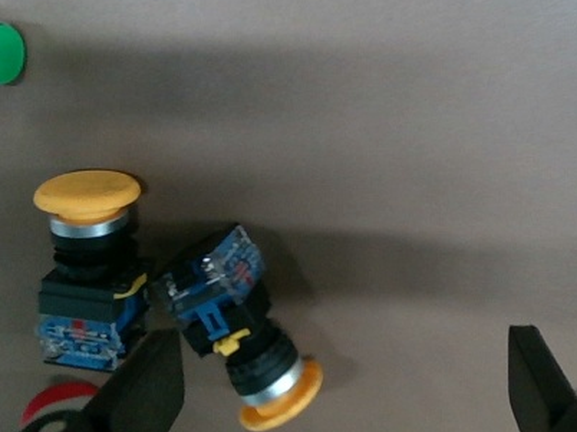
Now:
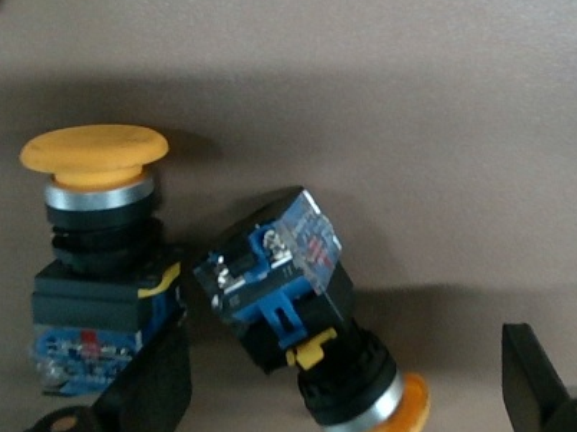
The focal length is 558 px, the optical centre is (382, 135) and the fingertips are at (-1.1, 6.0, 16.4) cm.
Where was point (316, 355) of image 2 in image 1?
[233, 346]
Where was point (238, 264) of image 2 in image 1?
[183, 281]
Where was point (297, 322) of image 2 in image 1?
[222, 323]
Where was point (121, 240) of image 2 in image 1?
[103, 258]
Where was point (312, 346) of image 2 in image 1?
[231, 340]
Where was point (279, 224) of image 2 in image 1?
[212, 255]
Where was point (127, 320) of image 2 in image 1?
[105, 314]
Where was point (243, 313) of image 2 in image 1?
[185, 314]
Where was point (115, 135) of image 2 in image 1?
[101, 183]
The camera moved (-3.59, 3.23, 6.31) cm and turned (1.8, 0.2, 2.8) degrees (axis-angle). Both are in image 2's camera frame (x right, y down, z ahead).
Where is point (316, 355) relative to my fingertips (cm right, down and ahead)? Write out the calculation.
Same point in image 1: (233, 346)
Lens distortion: small
Without the rotation = (233, 346) rotated by (-1.8, -0.2, -2.8) degrees = (240, 374)
Disparity in x = 240 − 316 = -76 px
Pixels from centre = 240 − 382 = -142 px
Depth = (focal length × move right − pixels from centre × move ahead) ÷ disparity = (558 × (-3.59) − (-142) × 6.31) ÷ (-76) = (-2003.22 − (-896.02)) ÷ (-76) = -1107.2 ÷ (-76) = 14.6 cm
Right of the camera = (x − centre x) × depth ÷ focal length = (316 − 382) × 14.6 ÷ 558 = -1.7 cm
Down from the camera = (y − centre y) × depth ÷ focal length = (355 − 135) × 14.6 ÷ 558 = 5.8 cm
Offset = (right, down, depth) − fingertips = (-1.7, 5.8, 14.6) − (-1.1, 6.0, 16.4) = (-0.6, -0.2, -1.8) cm
If I closed now, would that point be between the fingertips? yes
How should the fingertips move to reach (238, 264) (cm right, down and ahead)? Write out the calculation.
Same point in image 1: (183, 281)
Lens distortion: small
Without the rotation = (183, 281) rotated by (-1.8, -0.2, -2.8) degrees = (187, 310)
Disparity in x = 187 − 238 = -51 px
Pixels from centre = 187 − 382 = -195 px
Depth = (focal length × move right − pixels from centre × move ahead) ÷ disparity = (558 × (-3.59) − (-195) × 6.31) ÷ (-51) = (-2003.22 − (-1230.45)) ÷ (-51) = -772.77 ÷ (-51) = 15.2 cm
Right of the camera = (x − centre x) × depth ÷ focal length = (238 − 382) × 15.2 ÷ 558 = -3.9 cm
Down from the camera = (y − centre y) × depth ÷ focal length = (264 − 135) × 15.2 ÷ 558 = 3.5 cm
Offset = (right, down, depth) − fingertips = (-3.9, 3.5, 15.2) − (-1.1, 6.0, 16.4) = (-2.8, -2.5, -1.2) cm
If I closed now, would that point be between the fingertips? no
